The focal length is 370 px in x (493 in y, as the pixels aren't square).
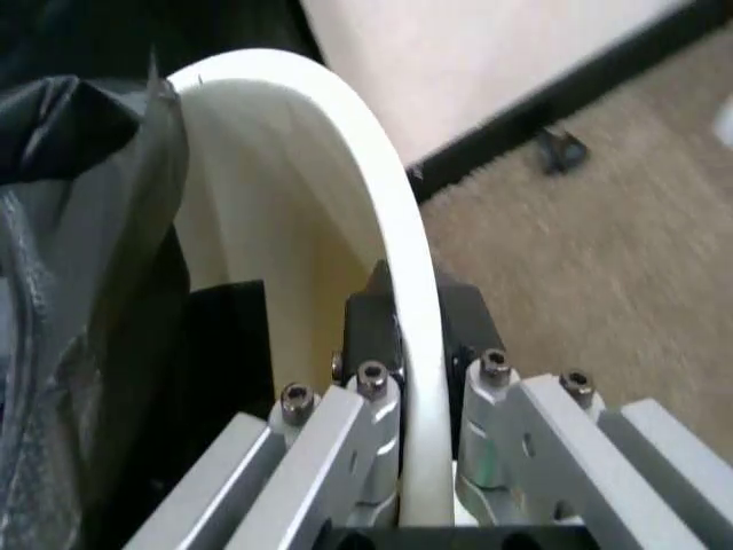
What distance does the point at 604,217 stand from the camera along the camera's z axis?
16.02 inches

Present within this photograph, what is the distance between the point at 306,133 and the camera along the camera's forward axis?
5.97 inches

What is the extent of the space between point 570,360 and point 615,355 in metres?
0.039

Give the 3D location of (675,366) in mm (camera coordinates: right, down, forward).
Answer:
(288, 62, 336)

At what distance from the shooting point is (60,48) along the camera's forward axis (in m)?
0.258

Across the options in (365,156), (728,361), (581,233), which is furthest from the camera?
(581,233)

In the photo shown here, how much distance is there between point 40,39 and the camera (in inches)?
9.91

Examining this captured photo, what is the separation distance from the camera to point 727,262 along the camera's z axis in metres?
0.352

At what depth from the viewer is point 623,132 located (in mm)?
435

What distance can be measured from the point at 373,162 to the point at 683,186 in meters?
0.433

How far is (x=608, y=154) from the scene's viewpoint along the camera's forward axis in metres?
0.431

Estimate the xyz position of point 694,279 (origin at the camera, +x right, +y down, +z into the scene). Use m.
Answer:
(0.324, 0.002, 0.356)

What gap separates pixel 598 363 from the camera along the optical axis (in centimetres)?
35.9

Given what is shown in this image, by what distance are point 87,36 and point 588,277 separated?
0.473m

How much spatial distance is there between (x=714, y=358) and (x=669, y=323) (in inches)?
1.47

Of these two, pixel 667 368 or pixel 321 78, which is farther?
pixel 667 368

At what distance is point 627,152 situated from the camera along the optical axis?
16.70 inches

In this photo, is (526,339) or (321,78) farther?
(526,339)

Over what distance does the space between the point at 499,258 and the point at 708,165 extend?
224mm

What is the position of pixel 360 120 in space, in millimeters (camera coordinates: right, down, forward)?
(-1, -41, 131)

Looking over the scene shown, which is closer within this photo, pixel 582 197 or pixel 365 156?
pixel 365 156

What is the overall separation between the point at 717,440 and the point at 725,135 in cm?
25.1

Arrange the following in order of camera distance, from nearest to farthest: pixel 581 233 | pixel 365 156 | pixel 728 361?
pixel 365 156
pixel 728 361
pixel 581 233
